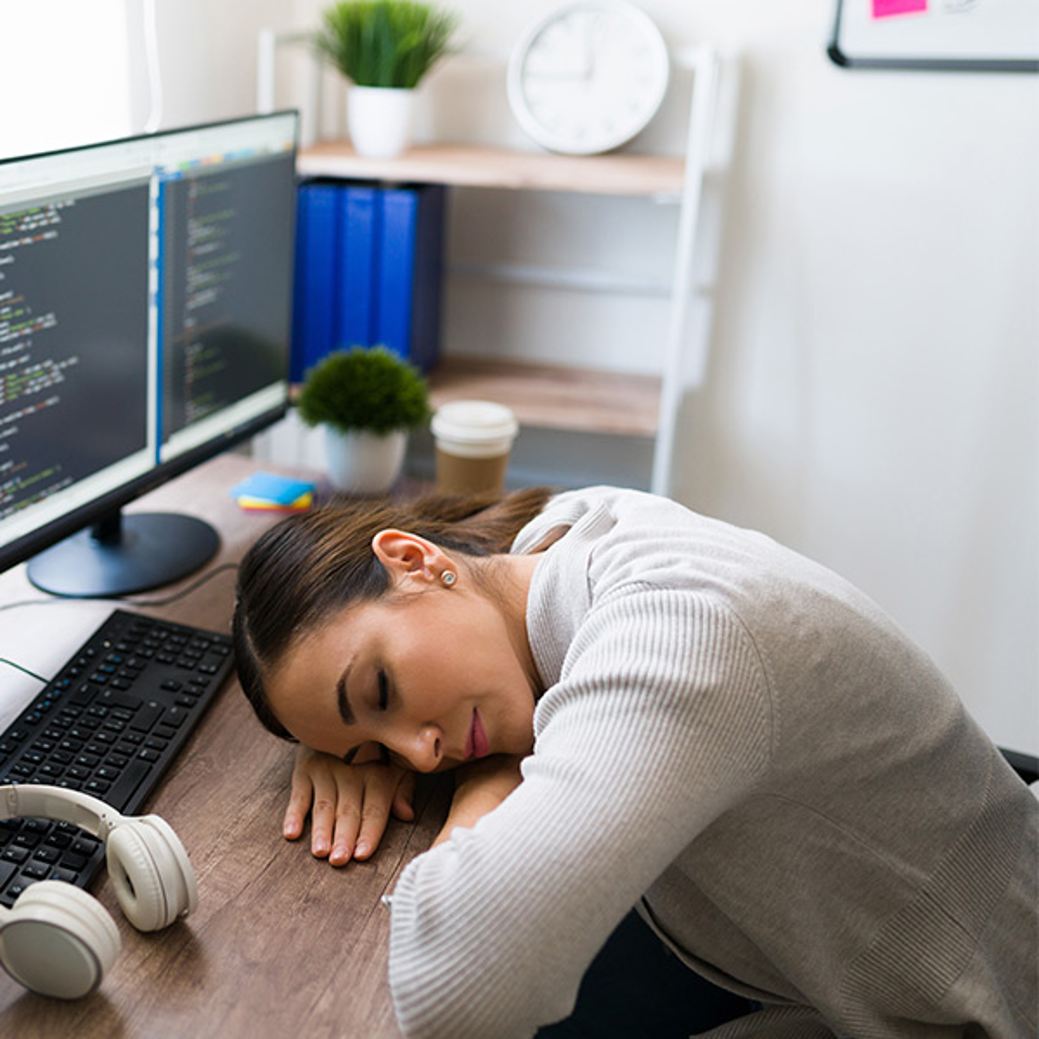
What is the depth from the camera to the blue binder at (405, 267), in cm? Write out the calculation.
Edge pixels: (427, 185), (421, 370)
Actual span across the view ≈ 31.3 cm
Span in the image = √((427 − 421)² + (370 − 185)²) = 185 px
Focal length ≈ 1160 px
Depth = focal length × actual span ÷ span in the image = 1160 × 31.3 ÷ 185 = 196.3 cm
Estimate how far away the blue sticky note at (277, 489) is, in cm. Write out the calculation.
Edge pixels: (238, 483), (311, 494)
Actual span across the view ≈ 10.0 cm
Span in the image = √((311 − 238)² + (494 − 483)²) = 74 px
Depth = focal length × actual span ÷ span in the image = 1160 × 10.0 ÷ 74 = 156.8 cm
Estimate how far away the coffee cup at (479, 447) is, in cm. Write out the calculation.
Edge pixels: (474, 401), (474, 494)
Actual span across the view ≈ 12.6 cm
Span in the image = 494 − 401 = 93 px
Depth = focal length × actual span ÷ span in the image = 1160 × 12.6 ÷ 93 = 157.2 cm
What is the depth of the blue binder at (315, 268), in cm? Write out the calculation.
Edge pixels: (309, 181), (302, 381)
Actual span across the view ≈ 33.6 cm
Span in the image = √((309 − 302)² + (381 − 181)²) = 200 px
Depth = focal length × actual span ÷ span in the image = 1160 × 33.6 ÷ 200 = 194.9 cm
